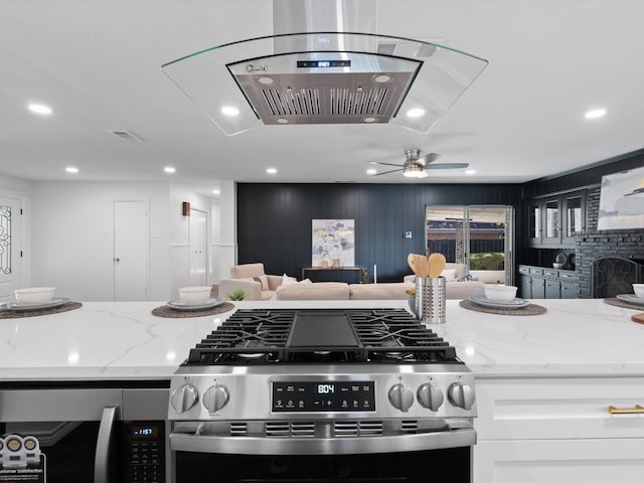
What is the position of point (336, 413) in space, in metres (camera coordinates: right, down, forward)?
(0.03, 0.40, 0.75)

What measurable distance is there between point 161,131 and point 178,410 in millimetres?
3215

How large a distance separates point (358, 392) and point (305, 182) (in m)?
5.95

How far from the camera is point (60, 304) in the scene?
4.88ft

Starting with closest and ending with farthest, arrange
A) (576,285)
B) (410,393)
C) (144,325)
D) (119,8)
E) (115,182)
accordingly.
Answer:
1. (410,393)
2. (144,325)
3. (119,8)
4. (576,285)
5. (115,182)

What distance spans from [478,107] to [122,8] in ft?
8.15

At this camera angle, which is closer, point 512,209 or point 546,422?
point 546,422

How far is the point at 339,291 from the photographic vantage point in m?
2.96

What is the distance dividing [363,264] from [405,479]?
5838 mm

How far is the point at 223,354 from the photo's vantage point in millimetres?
870

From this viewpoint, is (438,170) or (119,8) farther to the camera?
(438,170)

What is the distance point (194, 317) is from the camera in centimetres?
135

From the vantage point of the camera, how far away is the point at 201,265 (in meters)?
8.16

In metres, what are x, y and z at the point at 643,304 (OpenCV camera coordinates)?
(1.44, 0.28, 1.45)

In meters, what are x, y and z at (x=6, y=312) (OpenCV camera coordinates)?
(-1.33, 0.30, 1.36)

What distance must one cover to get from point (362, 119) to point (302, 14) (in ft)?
1.47

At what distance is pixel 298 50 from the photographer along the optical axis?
940 millimetres

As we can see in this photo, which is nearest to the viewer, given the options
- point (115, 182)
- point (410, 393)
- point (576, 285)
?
point (410, 393)

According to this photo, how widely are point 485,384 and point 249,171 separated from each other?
16.3 feet

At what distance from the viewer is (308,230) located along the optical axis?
659 centimetres

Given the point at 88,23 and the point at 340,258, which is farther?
the point at 340,258

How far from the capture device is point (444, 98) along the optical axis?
47.9 inches

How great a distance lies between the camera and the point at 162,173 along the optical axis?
17.8 feet
